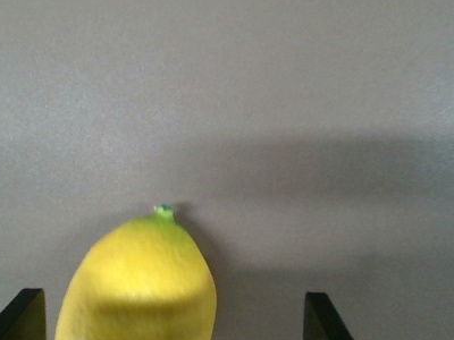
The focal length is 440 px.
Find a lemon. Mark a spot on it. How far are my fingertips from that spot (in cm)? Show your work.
Where the fingertips would meet: pixel (175, 313), depth ≈ 16.4 cm
Lemon: pixel (135, 324), depth ≈ 15.9 cm
Ahead = object depth - fingertip depth = 15.9 - 16.4 = -0.5 cm
Right of the fingertips ≈ -1.4 cm
Down from the fingertips ≈ 0.2 cm
Straight-line distance = √(ahead² + right² + down²) = √((-0.5)² + (-1.4)² + 0.2²) = 1.5 cm
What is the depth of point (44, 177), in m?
0.216
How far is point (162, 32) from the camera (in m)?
0.212
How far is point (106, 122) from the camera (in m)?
0.214
